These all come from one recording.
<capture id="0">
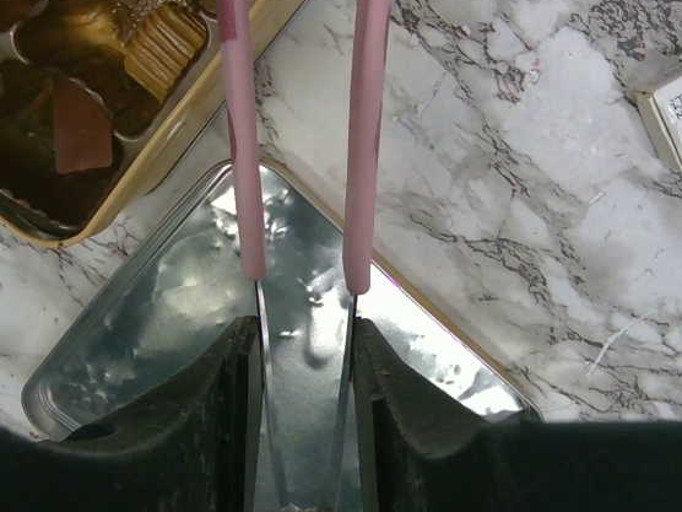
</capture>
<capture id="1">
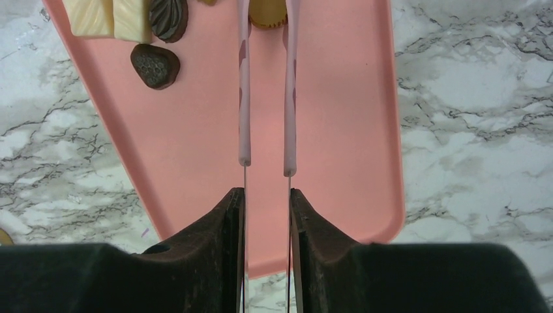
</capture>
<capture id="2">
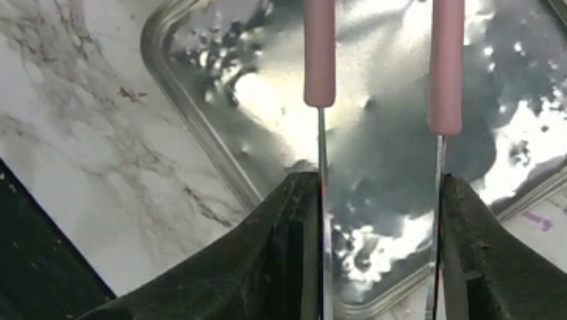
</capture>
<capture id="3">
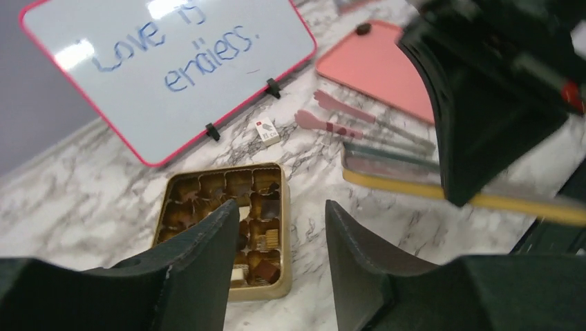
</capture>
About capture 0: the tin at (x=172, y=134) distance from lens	16.0cm.
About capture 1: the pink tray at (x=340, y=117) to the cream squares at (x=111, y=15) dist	17.6cm.
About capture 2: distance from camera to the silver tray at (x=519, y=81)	31.5cm.
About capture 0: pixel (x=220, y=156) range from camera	20.6cm.
